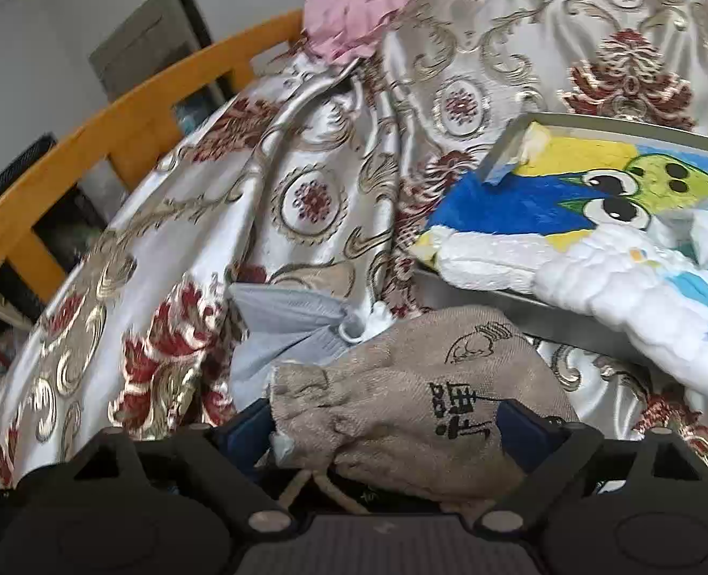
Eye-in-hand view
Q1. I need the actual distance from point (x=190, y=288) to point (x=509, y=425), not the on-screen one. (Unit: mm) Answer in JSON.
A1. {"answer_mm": 224}

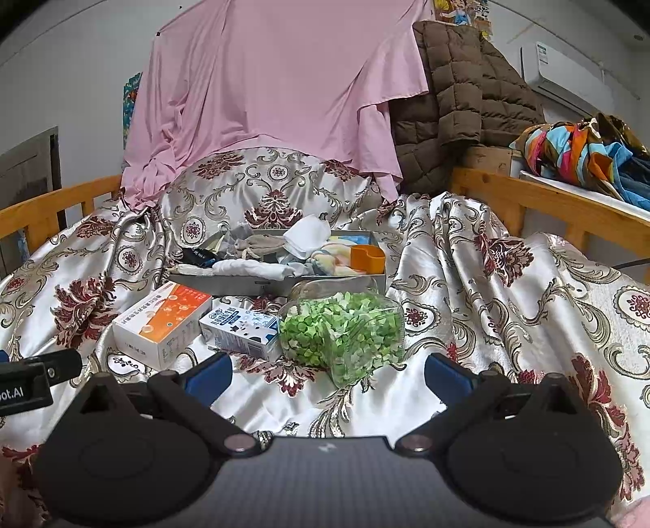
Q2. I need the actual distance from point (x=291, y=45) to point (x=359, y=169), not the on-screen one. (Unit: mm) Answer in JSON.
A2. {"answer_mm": 688}

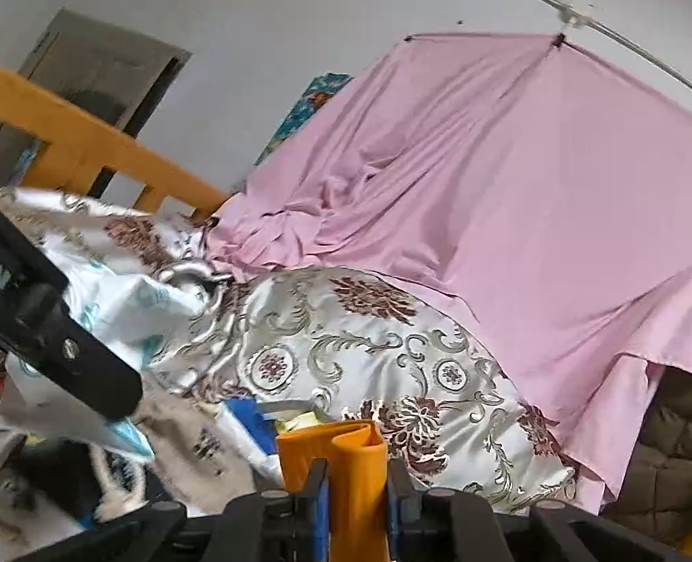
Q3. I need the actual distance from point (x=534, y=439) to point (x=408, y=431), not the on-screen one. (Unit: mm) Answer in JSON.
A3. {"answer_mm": 221}

